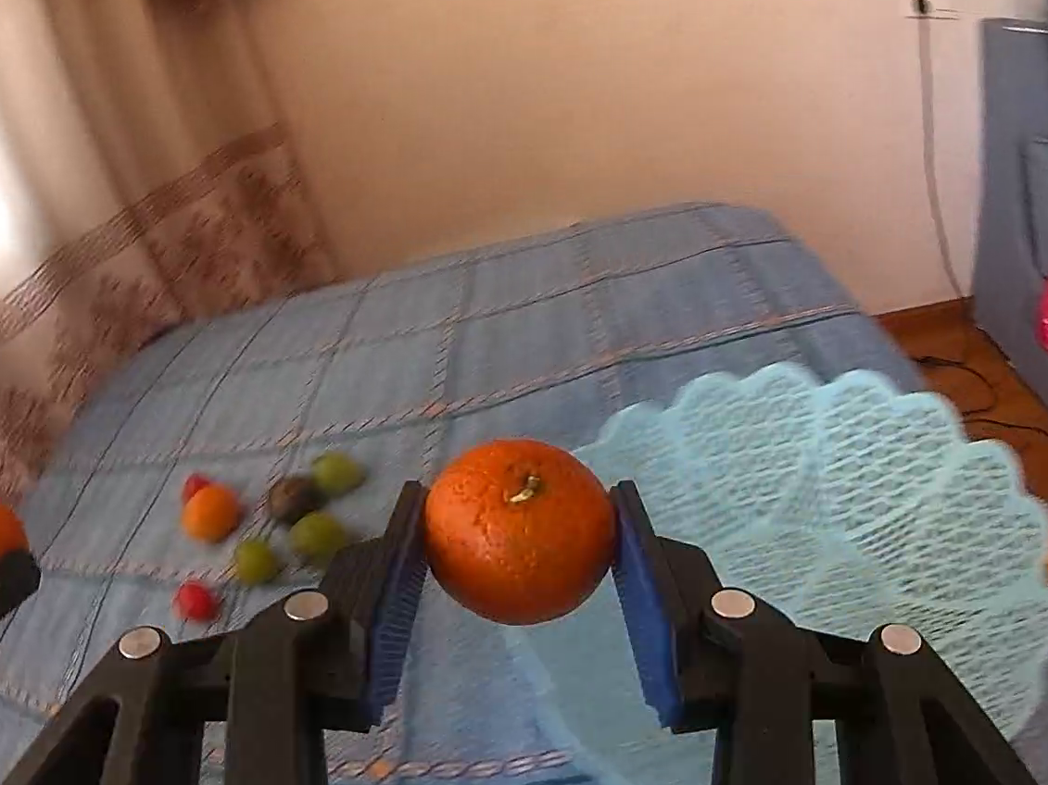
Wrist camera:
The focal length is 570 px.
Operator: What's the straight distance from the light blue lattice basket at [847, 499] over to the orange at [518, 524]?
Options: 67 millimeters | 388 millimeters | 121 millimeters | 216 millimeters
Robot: 216 millimeters
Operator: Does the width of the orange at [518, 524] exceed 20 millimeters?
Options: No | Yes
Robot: Yes
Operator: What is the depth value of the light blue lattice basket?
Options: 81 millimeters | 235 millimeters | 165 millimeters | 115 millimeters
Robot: 235 millimeters
